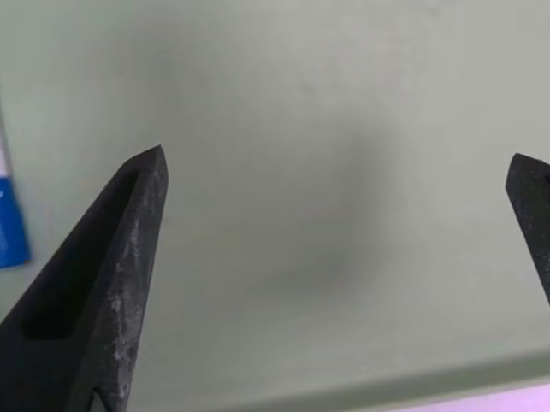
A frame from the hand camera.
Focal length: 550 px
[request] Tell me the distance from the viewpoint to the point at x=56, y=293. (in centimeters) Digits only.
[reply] 8.5
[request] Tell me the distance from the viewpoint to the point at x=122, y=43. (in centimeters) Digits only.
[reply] 23.5
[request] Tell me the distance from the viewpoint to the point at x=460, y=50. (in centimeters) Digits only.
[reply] 20.5
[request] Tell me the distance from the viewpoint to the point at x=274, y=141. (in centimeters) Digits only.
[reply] 22.1
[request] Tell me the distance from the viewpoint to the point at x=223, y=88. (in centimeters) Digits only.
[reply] 22.5
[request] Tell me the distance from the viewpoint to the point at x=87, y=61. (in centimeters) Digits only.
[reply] 23.8
